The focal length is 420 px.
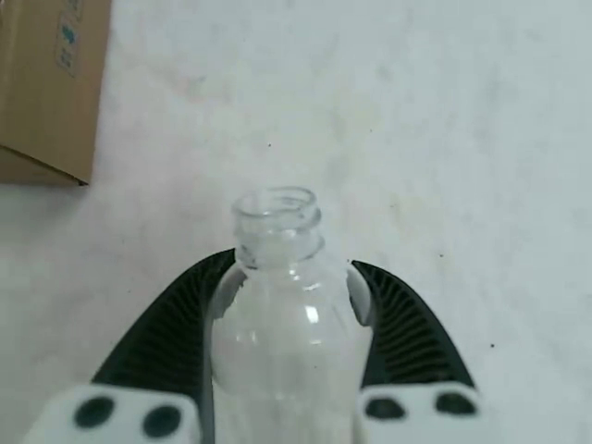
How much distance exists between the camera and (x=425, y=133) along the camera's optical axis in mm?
204

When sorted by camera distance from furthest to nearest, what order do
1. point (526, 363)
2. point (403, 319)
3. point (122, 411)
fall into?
point (526, 363)
point (403, 319)
point (122, 411)

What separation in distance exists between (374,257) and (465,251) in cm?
4.2

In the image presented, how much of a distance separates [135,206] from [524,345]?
0.183 metres

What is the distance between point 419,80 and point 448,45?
0.026 metres

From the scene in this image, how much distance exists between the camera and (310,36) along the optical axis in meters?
0.215

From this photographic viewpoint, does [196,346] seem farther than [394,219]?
No

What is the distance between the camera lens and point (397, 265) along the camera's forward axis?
18.9 centimetres

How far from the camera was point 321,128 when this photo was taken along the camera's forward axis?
8.07 inches

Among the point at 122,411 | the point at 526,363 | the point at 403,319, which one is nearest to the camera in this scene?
the point at 122,411

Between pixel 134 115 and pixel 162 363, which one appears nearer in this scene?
pixel 162 363

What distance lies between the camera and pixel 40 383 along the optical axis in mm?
174

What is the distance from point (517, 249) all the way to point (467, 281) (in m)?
0.028

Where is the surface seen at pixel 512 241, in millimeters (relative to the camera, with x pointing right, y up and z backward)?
(95, -9, -191)

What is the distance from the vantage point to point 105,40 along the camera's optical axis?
220 mm

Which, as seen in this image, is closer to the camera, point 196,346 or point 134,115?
point 196,346

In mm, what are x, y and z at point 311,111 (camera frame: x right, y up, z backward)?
(3, 55, -207)

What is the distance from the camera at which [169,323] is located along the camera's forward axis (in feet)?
0.324

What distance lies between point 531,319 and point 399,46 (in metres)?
0.144

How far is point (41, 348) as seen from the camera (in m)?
0.177

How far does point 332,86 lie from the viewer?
20.9 cm

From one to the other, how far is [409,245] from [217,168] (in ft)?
0.320

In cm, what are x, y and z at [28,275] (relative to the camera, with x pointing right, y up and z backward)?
(-12.3, -2.4, -18.6)
